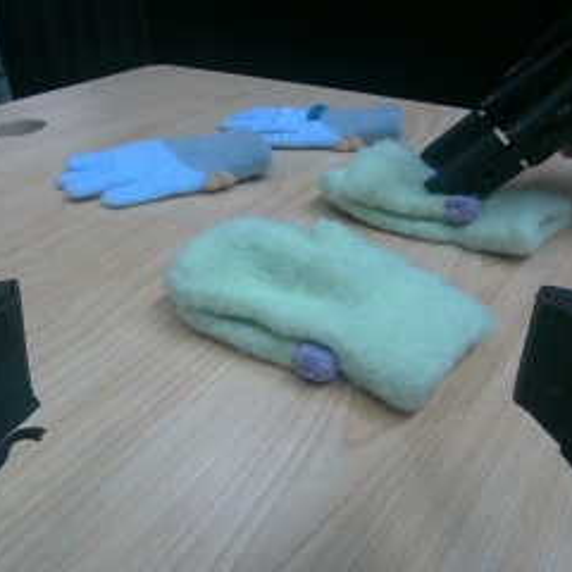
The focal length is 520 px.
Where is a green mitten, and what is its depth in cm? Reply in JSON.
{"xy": [306, 296], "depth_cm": 19.1}
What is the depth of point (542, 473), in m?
0.150
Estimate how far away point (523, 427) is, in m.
0.163
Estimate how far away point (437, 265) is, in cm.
24.4
